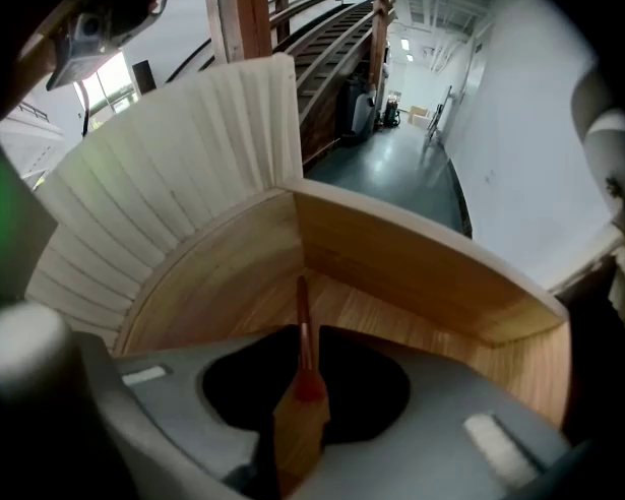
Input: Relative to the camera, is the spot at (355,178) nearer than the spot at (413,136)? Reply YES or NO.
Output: YES.
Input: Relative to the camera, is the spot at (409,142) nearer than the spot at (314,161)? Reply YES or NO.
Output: NO.
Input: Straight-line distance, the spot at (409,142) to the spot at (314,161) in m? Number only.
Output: 1.90
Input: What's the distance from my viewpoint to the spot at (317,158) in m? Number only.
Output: 1.32
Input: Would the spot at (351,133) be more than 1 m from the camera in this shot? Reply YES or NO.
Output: YES.
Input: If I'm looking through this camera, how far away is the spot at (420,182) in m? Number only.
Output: 1.34
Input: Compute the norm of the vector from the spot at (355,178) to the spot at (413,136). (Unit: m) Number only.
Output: 2.24
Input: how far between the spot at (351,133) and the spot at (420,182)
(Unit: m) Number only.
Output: 0.92
